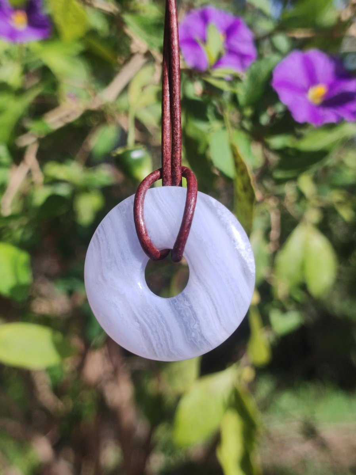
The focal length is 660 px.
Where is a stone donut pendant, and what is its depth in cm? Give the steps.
Pixel: (201, 291)
Edges: (88, 300), (253, 254)
Span in the image = sqrt((253 - 88)**2 + (300 - 254)**2) = 171 px
True span ~ 3.4 cm
Depth = focal length * true span / span in the image = 660 * 3.4 / 171 = 13.1 cm
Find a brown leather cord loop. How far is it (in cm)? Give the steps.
Pixel: (185, 219)
Edges: (157, 259), (182, 166)
Span in the image = sqrt((182 - 157)**2 + (259 - 166)**2) = 96 px
True span ~ 1.9 cm
Depth = focal length * true span / span in the image = 660 * 1.9 / 96 = 13.1 cm
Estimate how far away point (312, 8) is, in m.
0.17
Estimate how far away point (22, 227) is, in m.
0.18
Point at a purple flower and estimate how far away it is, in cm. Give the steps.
Pixel: (216, 40)
Edges: (180, 27), (256, 55)
Span in the image = sqrt((256 - 180)**2 + (55 - 27)**2) = 81 px
True span ~ 2.1 cm
Depth = focal length * true span / span in the image = 660 * 2.1 / 81 = 17.1 cm
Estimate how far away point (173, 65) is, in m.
0.13
